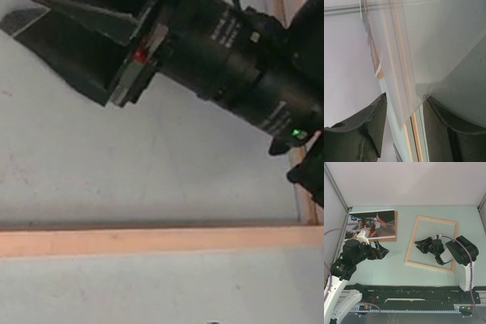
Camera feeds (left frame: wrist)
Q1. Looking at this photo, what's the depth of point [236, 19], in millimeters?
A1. The camera is 444 millimeters from point [236, 19].

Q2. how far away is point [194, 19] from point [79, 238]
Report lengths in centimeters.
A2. Around 14.5 centimeters.

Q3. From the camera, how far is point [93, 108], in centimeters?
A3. The depth is 48.1 centimeters.

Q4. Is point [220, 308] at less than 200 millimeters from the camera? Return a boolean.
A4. False

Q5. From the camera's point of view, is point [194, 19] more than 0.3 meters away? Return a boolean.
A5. True

